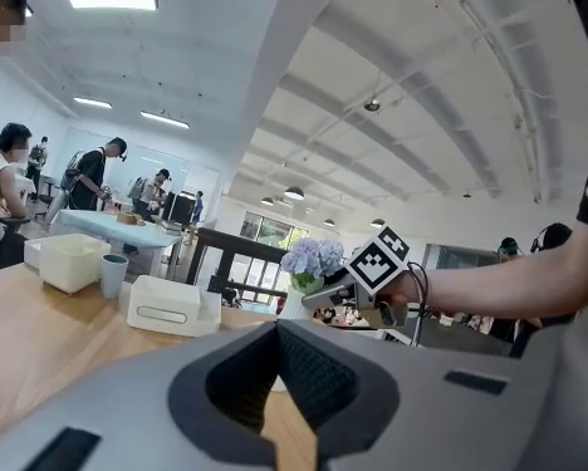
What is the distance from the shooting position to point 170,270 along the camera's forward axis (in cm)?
279.3

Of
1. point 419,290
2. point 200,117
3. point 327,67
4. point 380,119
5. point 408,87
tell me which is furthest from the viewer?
point 200,117

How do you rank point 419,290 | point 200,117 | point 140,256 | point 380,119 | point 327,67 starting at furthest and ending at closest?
point 200,117
point 380,119
point 140,256
point 327,67
point 419,290

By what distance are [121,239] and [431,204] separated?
6.964 meters

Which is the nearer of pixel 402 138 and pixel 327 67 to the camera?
pixel 327 67

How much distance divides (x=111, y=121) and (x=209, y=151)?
121.26 inches

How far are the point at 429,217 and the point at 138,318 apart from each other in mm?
6642

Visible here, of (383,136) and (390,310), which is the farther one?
(383,136)

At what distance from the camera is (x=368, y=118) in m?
3.165

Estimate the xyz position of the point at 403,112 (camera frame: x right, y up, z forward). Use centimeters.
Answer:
(201.9, 216.9, 282.6)

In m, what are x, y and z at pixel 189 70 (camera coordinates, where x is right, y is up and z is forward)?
(-2.036, 3.313, 2.703)

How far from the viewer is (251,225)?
6.359 meters

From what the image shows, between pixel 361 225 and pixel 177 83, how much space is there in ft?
22.763

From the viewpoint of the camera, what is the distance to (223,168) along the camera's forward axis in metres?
4.997

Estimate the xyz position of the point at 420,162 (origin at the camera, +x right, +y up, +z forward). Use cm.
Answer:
(322.5, 179.6, 422.1)

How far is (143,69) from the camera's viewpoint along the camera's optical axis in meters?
2.528

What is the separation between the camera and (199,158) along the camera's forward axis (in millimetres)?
4690

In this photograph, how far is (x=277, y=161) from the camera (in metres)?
5.728

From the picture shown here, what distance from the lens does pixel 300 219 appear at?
6718 millimetres

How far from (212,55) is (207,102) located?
167.0 centimetres

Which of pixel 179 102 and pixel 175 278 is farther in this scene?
pixel 179 102

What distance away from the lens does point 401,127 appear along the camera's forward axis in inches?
127.99

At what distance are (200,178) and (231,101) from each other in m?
2.284
